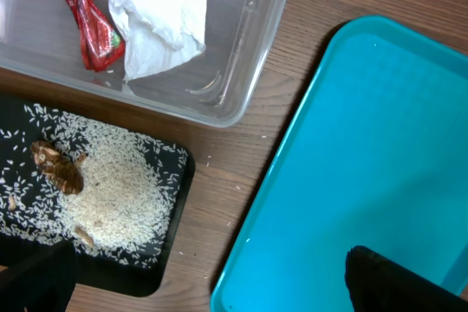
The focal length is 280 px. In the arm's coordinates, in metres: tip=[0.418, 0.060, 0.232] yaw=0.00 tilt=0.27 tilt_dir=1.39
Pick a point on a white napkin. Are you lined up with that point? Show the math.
White napkin: at (159, 24)
Going straight down, the gripper lands at: (202, 147)
Error right in the picture ≈ -0.042 m
Error up in the picture ≈ 0.122 m
Picture right, in the arm's axes = (cos(yaw), sin(yaw)) = (cos(0.00), sin(0.00)) = (1.000, 0.000)
Picture up, in the arm's axes = (-sin(yaw), cos(yaw)) = (0.000, 1.000)
Move = error right · picture right + error up · picture up = -0.042 · (1.000, 0.000) + 0.122 · (0.000, 1.000) = (-0.042, 0.122) m
Target = tip + move = (0.418, 0.060) + (-0.042, 0.122) = (0.376, 0.182) m
Distance to move = √((-0.042)² + 0.122²) = 0.129 m
Lined up (within 0.02 m)? 0.129 ≥ 0.02, so no
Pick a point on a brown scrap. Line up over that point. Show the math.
Brown scrap: at (59, 169)
Going straight down, the gripper lands at: (202, 147)
Error right in the picture ≈ -0.155 m
Error up in the picture ≈ -0.023 m
Picture right, in the arm's axes = (cos(yaw), sin(yaw)) = (cos(0.00), sin(0.00)) = (1.000, 0.000)
Picture up, in the arm's axes = (-sin(yaw), cos(yaw)) = (0.000, 1.000)
Move = error right · picture right + error up · picture up = -0.155 · (1.000, 0.000) + (-0.023) · (0.000, 1.000) = (-0.155, -0.023) m
Target = tip + move = (0.418, 0.060) + (-0.155, -0.023) = (0.263, 0.037) m
Distance to move = √((-0.155)² + (-0.023)²) = 0.157 m
Lined up before moving (within 0.02 m)? 0.157 ≥ 0.02, so no
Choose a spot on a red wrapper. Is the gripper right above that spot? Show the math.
Red wrapper: at (103, 44)
Going straight down, the gripper lands at: (202, 147)
Error right in the picture ≈ -0.098 m
Error up in the picture ≈ 0.106 m
Picture right, in the arm's axes = (cos(yaw), sin(yaw)) = (cos(0.00), sin(0.00)) = (1.000, 0.000)
Picture up, in the arm's axes = (-sin(yaw), cos(yaw)) = (0.000, 1.000)
Move = error right · picture right + error up · picture up = -0.098 · (1.000, 0.000) + 0.106 · (0.000, 1.000) = (-0.098, 0.106) m
Target = tip + move = (0.418, 0.060) + (-0.098, 0.106) = (0.320, 0.166) m
Distance to move = √((-0.098)² + 0.106²) = 0.144 m
Lined up (within 0.02 m)? 0.144 ≥ 0.02, so no
